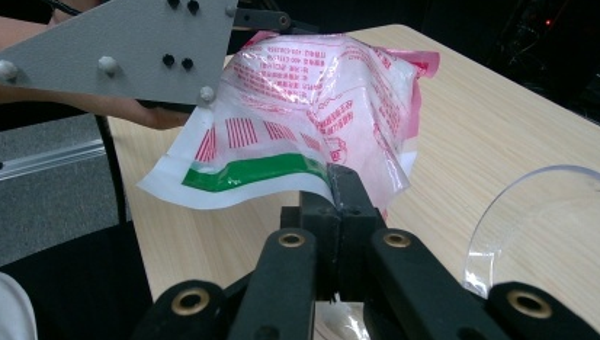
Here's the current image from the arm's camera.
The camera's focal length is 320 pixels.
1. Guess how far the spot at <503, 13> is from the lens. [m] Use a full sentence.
The spot at <503, 13> is at a depth of 1.336 m.
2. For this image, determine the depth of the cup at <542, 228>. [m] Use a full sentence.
From the lens, the cup at <542, 228> is about 0.312 m away.
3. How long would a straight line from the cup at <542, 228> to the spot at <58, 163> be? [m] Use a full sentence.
The straight-line distance between the cup at <542, 228> and the spot at <58, 163> is 1.419 m.
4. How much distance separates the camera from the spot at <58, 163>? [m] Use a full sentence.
The spot at <58, 163> lies at roughly 1.158 m from the camera.
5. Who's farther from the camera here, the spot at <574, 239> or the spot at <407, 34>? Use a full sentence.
Out of the spot at <574, 239> and the spot at <407, 34>, the one further from the camera is the spot at <407, 34>.
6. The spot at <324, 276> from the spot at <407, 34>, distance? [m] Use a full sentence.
distance from the spot at <324, 276> to the spot at <407, 34> is roughly 0.674 m
